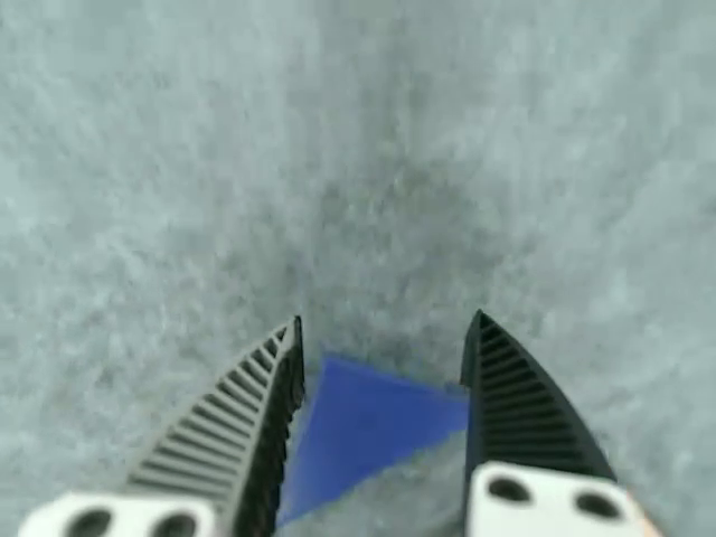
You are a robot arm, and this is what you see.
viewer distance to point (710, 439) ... 5.9 in
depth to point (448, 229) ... 5.8 in
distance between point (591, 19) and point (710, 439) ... 5.1 in
